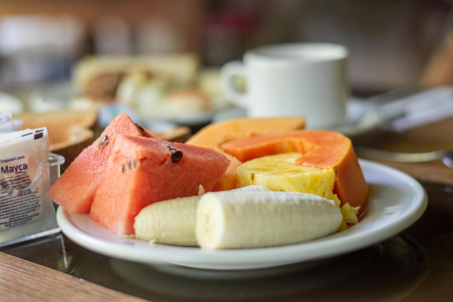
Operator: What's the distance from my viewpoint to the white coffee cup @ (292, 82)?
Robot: 73.8 cm
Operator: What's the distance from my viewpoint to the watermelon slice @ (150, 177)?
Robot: 43.5 cm
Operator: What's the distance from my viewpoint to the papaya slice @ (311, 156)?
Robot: 47.8 cm
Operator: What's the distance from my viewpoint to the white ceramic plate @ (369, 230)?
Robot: 41.5 cm
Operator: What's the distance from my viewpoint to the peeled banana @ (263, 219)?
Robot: 41.2 cm
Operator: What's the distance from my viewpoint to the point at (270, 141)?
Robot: 51.1 cm
